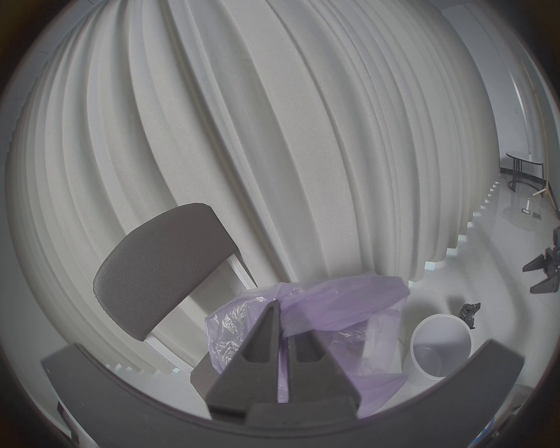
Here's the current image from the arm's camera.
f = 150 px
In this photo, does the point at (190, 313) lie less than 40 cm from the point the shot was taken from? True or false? false
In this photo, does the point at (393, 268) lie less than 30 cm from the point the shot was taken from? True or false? false
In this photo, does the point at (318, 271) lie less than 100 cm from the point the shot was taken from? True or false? true
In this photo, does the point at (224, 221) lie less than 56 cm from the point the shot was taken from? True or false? true
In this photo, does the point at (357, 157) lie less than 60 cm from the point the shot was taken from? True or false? true
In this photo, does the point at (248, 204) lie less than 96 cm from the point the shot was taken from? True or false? true
